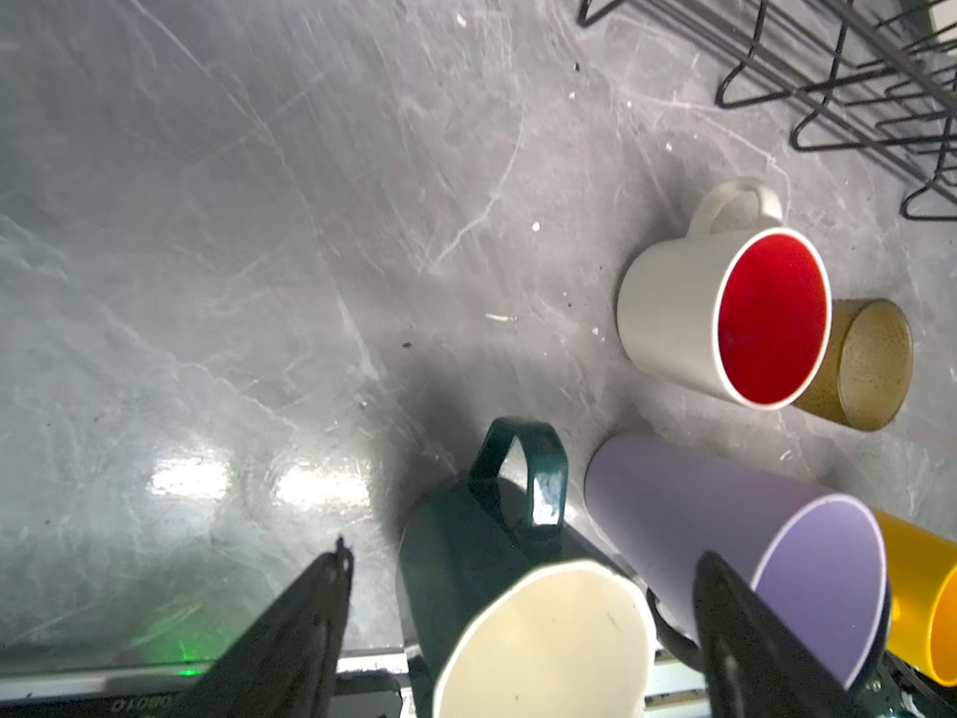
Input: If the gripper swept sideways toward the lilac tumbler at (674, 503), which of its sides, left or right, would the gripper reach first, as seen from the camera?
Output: left
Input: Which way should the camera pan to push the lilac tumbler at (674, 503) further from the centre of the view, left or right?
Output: left
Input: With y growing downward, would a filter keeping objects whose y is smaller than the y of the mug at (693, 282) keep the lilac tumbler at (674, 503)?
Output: no
